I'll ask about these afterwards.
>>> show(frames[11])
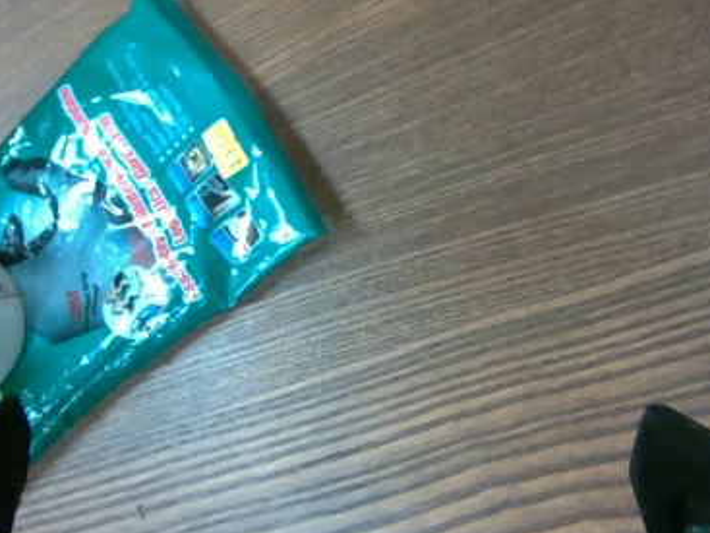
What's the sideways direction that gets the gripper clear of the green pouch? Right
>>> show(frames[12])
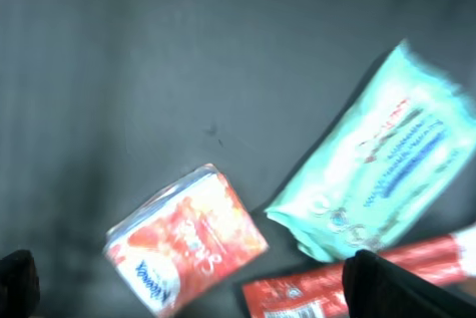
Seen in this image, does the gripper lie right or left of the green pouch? Left
